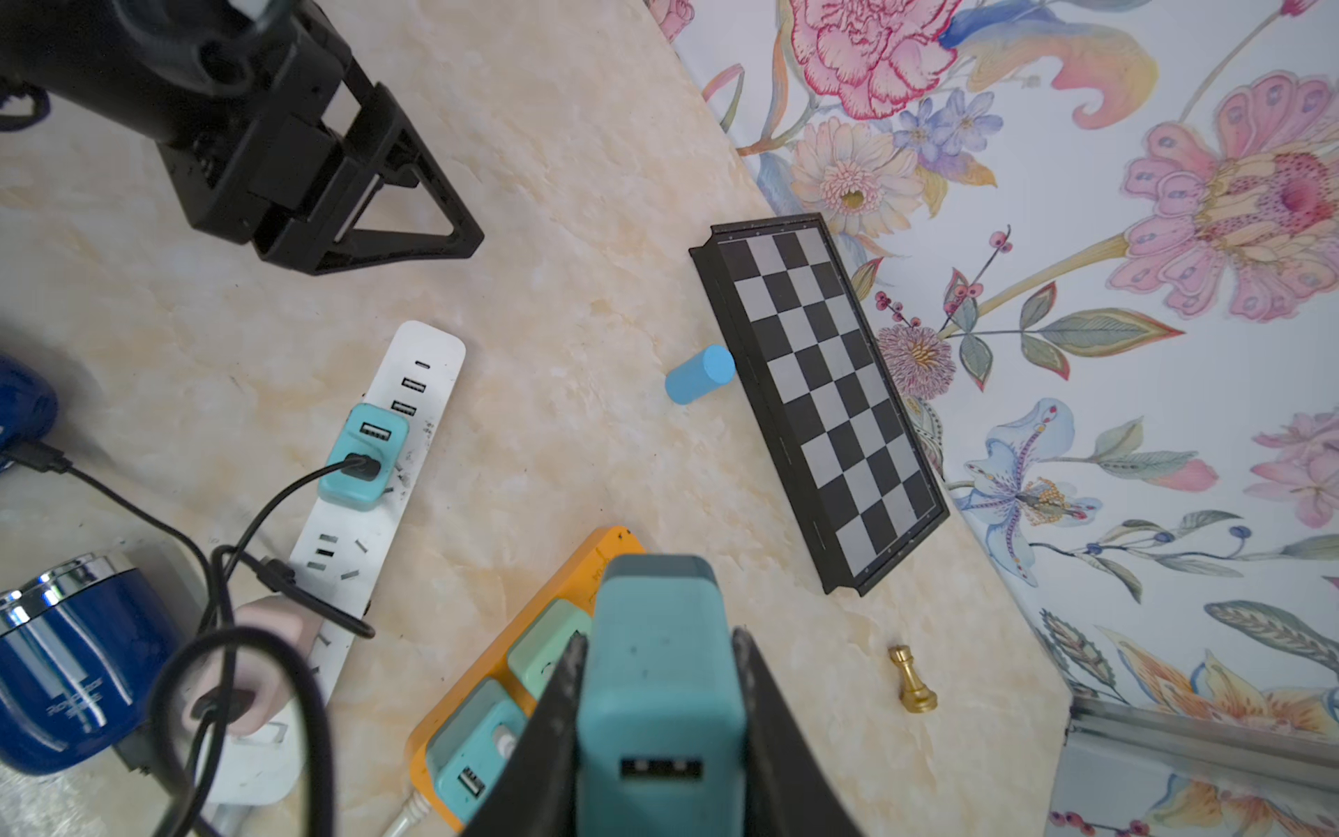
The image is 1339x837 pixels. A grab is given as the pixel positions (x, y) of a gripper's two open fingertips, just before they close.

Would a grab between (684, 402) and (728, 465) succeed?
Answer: No

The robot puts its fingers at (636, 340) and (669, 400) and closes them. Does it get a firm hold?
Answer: No

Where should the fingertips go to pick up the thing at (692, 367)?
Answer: [[681, 349], [712, 407]]

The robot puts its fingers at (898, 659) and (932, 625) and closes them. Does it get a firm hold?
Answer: No

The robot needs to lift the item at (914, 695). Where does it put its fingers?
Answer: [[882, 626], [926, 725]]

